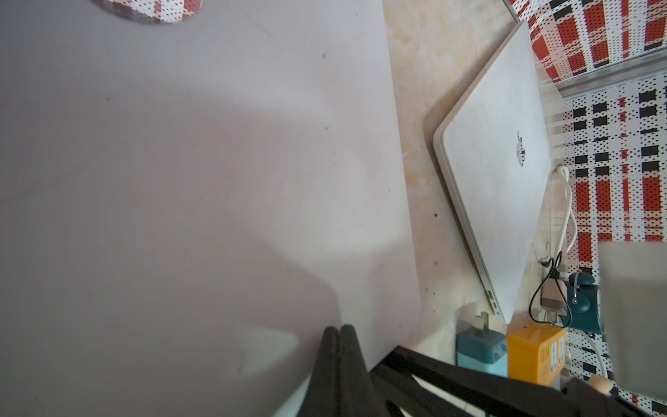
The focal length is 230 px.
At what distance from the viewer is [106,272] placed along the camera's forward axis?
0.06m

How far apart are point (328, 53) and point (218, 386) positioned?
11.8cm

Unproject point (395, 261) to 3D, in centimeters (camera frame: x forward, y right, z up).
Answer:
(12.3, 3.2, -2.7)

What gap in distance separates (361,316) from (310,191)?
2.34 inches

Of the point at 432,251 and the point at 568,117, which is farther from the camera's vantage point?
the point at 568,117

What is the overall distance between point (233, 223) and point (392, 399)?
108 mm

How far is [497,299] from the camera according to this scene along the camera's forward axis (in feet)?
0.73

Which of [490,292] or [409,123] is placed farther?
[490,292]

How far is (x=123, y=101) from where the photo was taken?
5.9 cm

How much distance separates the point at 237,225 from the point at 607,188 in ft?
2.68

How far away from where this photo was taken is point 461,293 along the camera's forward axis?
0.650 feet

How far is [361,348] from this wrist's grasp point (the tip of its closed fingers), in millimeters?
22

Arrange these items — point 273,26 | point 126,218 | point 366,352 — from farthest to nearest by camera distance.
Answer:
1. point 366,352
2. point 273,26
3. point 126,218

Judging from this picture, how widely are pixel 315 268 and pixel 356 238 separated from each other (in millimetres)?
23

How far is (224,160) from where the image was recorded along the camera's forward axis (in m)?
0.07

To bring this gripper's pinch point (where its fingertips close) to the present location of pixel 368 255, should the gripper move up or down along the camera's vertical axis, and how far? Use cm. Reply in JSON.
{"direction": "up", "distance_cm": 2.9}

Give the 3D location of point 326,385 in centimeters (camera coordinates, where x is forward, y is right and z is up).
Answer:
(6.6, -0.3, -4.7)

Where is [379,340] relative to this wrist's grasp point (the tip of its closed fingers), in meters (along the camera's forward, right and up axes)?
(0.021, 0.021, -0.012)

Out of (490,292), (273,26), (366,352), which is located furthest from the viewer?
(490,292)

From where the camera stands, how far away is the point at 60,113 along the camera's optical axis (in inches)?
2.07

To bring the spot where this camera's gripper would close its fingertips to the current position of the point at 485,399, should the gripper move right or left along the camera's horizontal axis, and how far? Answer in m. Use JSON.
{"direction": "right", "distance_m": 0.065}

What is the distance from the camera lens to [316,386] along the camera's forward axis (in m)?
0.07

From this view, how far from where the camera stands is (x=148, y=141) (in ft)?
0.20

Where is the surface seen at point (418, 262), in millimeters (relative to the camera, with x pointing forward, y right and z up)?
(159, 56, -36)

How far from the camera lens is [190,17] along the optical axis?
67 millimetres

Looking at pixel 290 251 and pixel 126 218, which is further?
pixel 290 251

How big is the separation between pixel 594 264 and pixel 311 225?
31.35 inches
